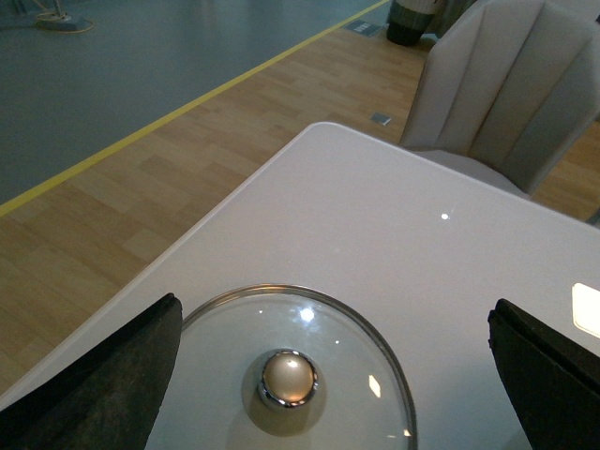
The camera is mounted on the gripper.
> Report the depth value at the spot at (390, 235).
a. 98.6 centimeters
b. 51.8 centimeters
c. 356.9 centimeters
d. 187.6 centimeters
b
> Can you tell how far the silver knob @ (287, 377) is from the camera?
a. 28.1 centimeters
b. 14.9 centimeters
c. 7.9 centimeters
a
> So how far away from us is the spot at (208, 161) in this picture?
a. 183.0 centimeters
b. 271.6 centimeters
a
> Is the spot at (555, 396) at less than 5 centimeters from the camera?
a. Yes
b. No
b
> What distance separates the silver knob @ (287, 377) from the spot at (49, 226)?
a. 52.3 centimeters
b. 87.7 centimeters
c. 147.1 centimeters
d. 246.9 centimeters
c
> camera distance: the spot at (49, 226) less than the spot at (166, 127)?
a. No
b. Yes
b
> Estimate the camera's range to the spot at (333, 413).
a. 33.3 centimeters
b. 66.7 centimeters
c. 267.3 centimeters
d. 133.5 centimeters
a
